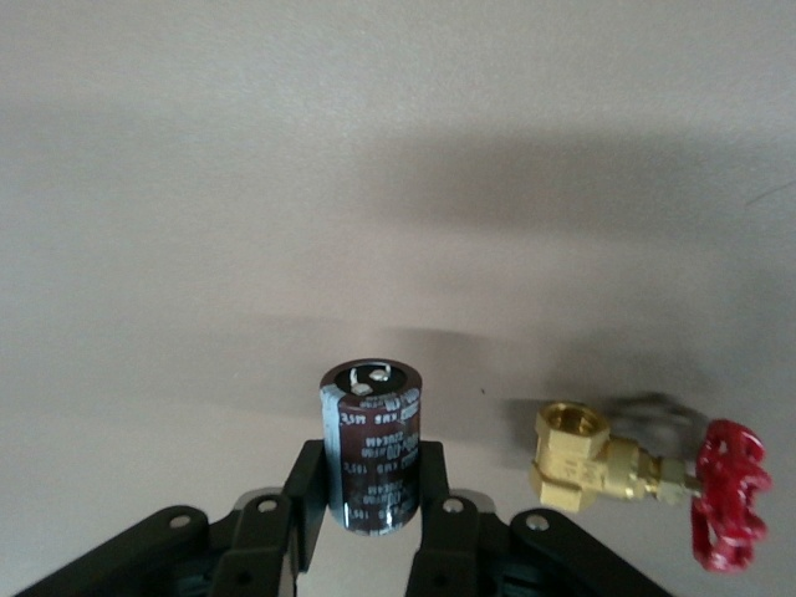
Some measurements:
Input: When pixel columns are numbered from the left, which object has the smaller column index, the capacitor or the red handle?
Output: The capacitor
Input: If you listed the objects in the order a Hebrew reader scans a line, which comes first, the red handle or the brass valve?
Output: The red handle
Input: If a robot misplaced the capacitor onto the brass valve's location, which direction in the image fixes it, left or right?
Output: Left
